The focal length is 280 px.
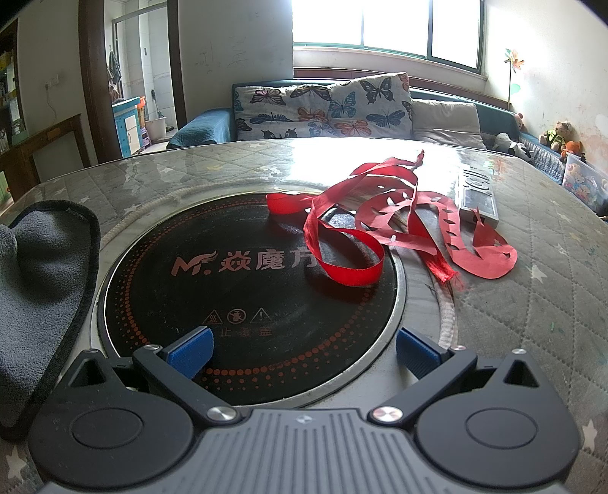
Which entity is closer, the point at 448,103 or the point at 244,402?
the point at 244,402

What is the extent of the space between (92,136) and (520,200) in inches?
103.47

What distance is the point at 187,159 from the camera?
0.413m

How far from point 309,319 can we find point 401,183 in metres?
0.216

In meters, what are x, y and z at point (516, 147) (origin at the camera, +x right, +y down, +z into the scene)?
(1.623, -0.898, 1.572)

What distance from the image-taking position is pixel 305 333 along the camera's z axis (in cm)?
16.5

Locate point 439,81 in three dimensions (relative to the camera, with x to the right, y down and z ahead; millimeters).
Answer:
(1359, -1846, 2166)

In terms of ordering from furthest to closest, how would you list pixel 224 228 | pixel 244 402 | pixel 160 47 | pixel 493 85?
pixel 160 47 → pixel 493 85 → pixel 224 228 → pixel 244 402

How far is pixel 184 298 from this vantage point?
185 mm

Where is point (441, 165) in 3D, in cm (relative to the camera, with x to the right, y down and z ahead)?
(21.7, -15.6, 39.1)

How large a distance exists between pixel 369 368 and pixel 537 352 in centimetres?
12.0

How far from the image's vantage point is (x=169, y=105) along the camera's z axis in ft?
10.759

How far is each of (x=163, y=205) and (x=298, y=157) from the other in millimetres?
205

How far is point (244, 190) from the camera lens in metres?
0.313

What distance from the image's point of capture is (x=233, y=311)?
17.8 cm

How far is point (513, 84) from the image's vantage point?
5.605 feet

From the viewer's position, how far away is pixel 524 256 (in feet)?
0.699

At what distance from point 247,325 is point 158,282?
8.6cm

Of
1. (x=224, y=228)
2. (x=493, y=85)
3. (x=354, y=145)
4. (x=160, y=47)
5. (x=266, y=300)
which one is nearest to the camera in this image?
(x=266, y=300)

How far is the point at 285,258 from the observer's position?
0.219m

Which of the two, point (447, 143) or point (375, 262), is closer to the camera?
point (375, 262)

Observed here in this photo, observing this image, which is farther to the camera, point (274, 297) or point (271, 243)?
point (271, 243)

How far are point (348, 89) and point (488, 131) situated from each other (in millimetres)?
1251
